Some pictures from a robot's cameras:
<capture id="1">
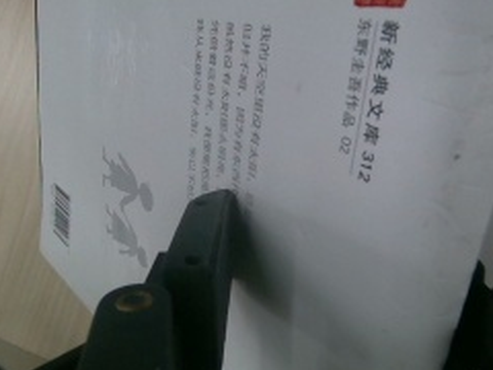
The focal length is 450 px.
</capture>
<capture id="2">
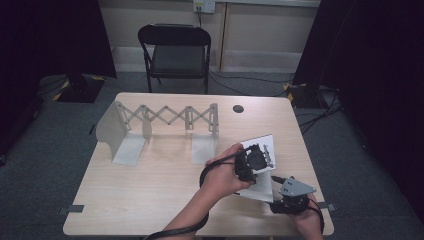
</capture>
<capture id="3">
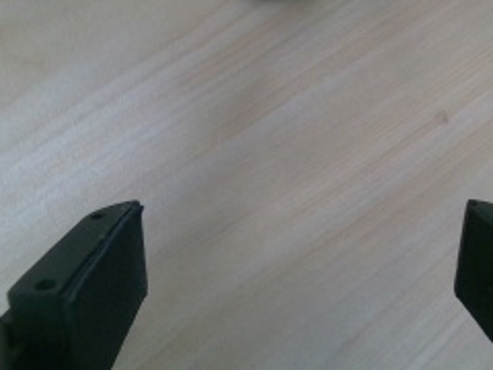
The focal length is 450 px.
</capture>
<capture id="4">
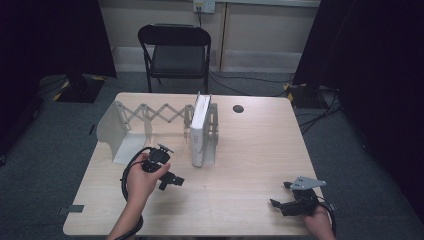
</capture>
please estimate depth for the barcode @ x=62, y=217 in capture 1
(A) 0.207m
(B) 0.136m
(A)
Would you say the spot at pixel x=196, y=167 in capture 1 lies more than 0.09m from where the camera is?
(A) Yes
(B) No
(A)
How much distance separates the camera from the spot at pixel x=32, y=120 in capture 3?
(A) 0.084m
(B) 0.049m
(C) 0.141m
(C)
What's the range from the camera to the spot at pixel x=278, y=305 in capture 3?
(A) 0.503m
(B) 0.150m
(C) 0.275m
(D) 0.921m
(B)
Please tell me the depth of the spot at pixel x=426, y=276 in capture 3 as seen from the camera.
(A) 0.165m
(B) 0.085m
(A)
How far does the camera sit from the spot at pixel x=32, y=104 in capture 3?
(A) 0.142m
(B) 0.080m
(A)
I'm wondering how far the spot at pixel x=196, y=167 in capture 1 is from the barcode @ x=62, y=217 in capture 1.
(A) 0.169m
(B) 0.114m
(B)
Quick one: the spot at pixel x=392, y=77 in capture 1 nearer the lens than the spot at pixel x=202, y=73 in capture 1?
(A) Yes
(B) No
(A)
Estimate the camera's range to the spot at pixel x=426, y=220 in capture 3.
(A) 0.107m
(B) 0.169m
(B)
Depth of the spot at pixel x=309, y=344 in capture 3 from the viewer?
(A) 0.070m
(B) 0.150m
(B)
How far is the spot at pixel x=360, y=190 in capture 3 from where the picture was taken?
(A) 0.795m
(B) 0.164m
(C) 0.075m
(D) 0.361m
(B)
